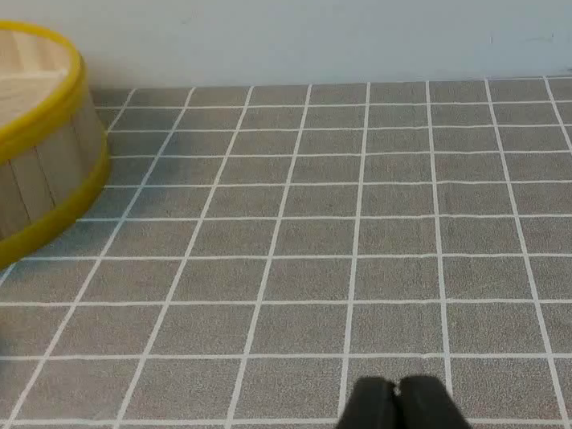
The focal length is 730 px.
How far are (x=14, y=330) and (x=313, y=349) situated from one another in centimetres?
14.2

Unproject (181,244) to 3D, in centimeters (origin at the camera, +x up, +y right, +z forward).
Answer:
(-1.7, -5.6, 40.3)

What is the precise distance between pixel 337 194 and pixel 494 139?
12.0 cm

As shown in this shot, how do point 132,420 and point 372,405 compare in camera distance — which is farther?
point 132,420

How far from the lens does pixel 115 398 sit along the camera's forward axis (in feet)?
1.035

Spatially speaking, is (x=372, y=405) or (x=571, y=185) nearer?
(x=372, y=405)

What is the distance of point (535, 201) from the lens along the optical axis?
407 mm

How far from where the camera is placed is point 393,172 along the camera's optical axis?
1.471 ft

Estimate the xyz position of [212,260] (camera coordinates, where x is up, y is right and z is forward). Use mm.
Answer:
(-24, -38, 388)

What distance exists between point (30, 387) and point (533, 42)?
41.8 cm

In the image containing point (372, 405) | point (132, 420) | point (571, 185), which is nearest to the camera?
point (372, 405)

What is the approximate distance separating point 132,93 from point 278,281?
275 millimetres

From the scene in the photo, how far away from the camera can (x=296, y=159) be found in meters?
0.473

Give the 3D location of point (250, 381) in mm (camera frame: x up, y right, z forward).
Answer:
(-72, -15, 315)

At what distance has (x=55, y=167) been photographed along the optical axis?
0.417m

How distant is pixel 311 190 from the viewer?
1.440ft

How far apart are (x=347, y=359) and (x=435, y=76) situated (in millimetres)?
312

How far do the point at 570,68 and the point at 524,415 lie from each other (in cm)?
35.1

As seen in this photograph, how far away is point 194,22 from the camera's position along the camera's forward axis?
564 mm

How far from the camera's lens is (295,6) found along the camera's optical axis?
54.5 cm

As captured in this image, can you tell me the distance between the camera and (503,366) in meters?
0.304

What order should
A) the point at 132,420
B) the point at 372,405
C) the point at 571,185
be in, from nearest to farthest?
the point at 372,405
the point at 132,420
the point at 571,185
